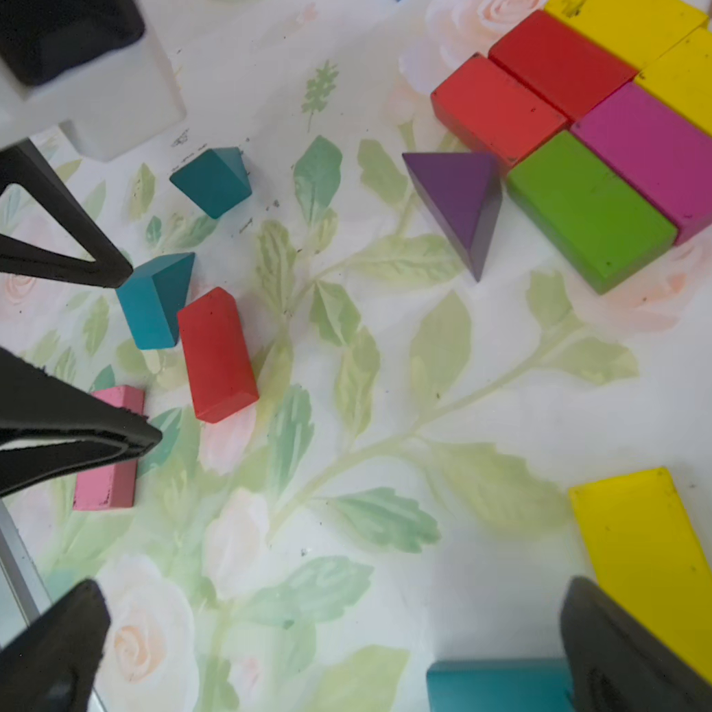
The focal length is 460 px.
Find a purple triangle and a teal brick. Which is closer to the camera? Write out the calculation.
Purple triangle: pixel (459, 204), depth ≈ 18.5 cm
Teal brick: pixel (496, 689), depth ≈ 14.4 cm
Comparison: 14.4 < 18.5
Closer: teal brick
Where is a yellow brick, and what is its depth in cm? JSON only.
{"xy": [660, 575], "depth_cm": 13.7}
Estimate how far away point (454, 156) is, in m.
0.192
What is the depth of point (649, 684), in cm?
6.8
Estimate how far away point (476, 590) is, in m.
0.167
